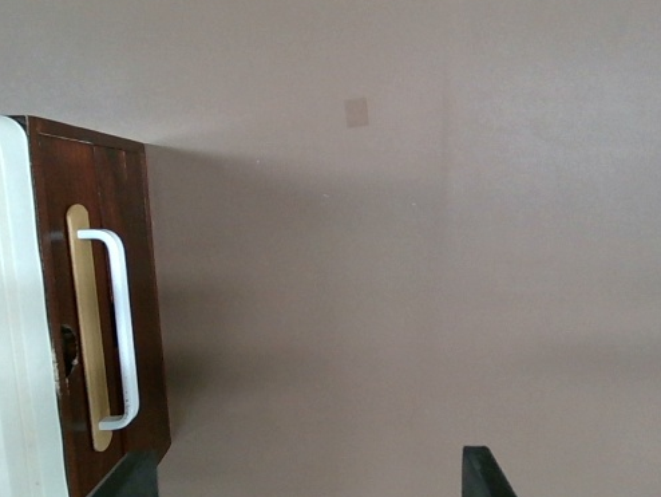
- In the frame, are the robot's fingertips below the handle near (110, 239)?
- Yes.
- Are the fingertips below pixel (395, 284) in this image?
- Yes.
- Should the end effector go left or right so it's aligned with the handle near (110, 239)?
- Should be left.
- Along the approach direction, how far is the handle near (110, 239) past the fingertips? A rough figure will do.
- Looks like 26 cm.
